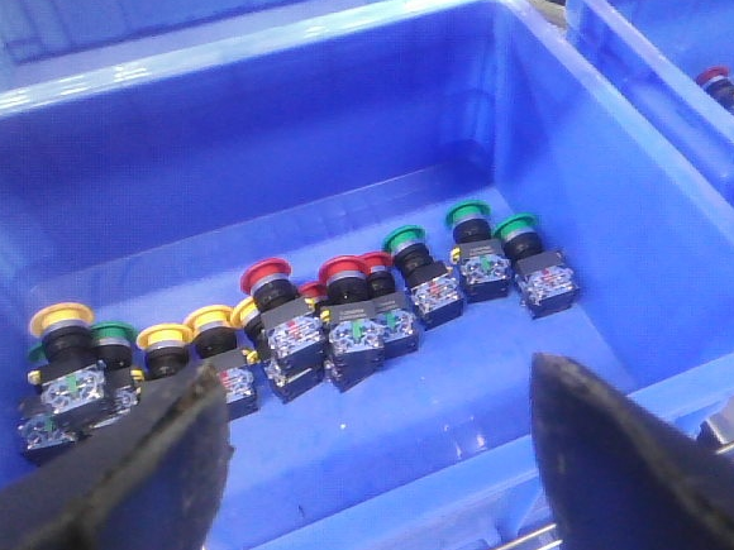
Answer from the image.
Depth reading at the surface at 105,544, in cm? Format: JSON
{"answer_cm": 7.5}

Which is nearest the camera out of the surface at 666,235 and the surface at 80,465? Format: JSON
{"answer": "surface at 80,465"}

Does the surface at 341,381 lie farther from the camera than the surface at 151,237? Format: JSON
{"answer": false}

